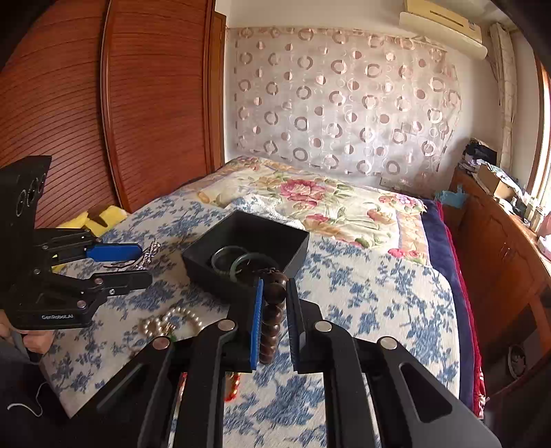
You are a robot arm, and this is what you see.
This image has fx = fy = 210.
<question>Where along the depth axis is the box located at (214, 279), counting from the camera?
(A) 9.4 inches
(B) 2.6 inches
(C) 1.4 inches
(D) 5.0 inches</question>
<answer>A</answer>
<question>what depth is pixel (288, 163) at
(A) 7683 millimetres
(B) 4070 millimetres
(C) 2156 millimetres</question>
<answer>C</answer>
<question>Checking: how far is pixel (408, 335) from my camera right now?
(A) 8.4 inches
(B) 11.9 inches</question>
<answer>A</answer>
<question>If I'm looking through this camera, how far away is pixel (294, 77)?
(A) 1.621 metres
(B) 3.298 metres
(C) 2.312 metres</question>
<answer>A</answer>
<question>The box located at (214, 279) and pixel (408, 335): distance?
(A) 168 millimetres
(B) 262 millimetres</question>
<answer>B</answer>
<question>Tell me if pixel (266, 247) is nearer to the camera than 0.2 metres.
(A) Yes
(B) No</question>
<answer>B</answer>
